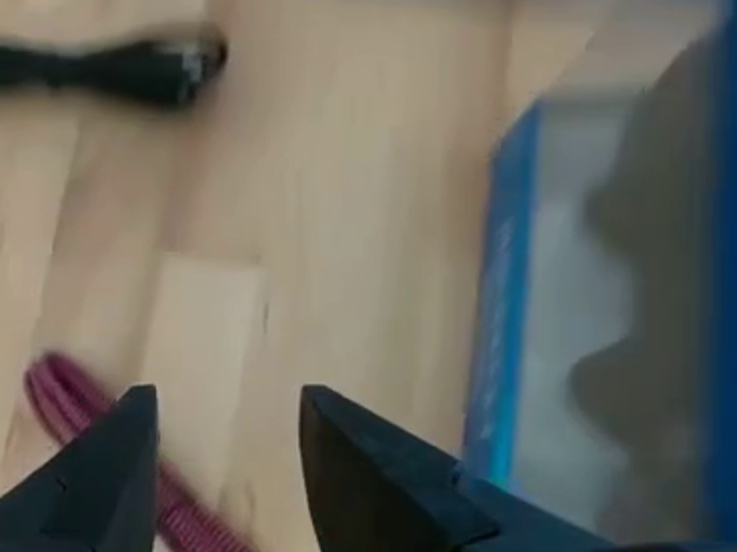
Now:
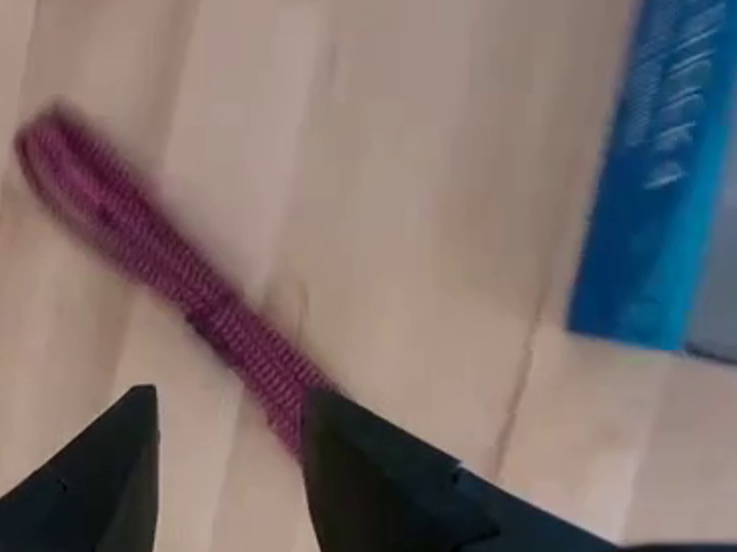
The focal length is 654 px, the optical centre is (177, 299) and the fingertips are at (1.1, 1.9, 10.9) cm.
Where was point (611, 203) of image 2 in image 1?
[468, 447]
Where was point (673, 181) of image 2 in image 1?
[491, 434]
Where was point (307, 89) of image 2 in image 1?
[247, 337]
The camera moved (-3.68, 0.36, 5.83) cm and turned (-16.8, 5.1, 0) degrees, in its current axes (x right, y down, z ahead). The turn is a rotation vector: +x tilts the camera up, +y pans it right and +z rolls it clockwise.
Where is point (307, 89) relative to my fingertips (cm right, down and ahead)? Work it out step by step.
In image 1: (247, 337)
Lens distortion: small
With the camera's turn undone = (247, 337) rotated by (16.8, -5.1, 0) degrees = (189, 142)
Shift in x = 189 - 307 = -118 px
Pixels from centre = 189 - 177 = 12 px
Depth = (focal length * move right - pixels from centre * move ahead) / shift = (654 * (-3.68) - 12 * 5.83) / (-118) = (-2406.72 - 69.96) / (-118) = -2476.68 / (-118) = 21.0 cm
Right of the camera = (x - centre x) * depth / focal length = (307 - 177) * 21.0 / 654 = 4.2 cm
Down from the camera = (y - centre y) * depth / focal length = (89 - 299) * 21.0 / 654 = -6.7 cm
Offset = (right, down, depth) - fingertips = (4.2, -6.7, 21.0) - (1.1, 1.9, 10.9) = (3.1, -8.6, 10.1) cm
Is that point where the fingertips would close? no
